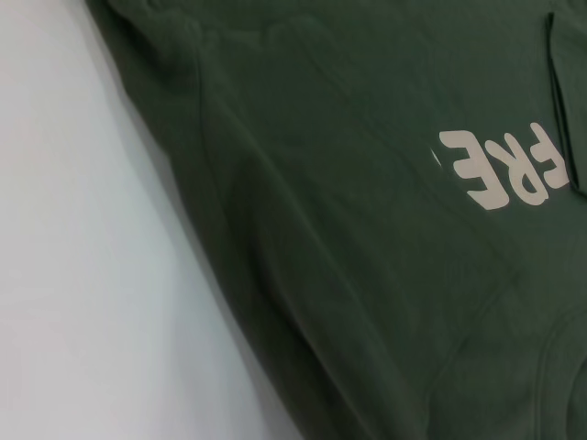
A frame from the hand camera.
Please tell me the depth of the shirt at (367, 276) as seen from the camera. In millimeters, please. 249
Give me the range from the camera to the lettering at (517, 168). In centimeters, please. 35.0
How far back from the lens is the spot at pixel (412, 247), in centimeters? 27.3
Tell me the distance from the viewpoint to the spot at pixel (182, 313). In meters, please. 0.211
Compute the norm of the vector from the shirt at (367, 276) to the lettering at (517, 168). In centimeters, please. 15.9
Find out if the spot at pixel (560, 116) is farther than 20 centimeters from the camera yep
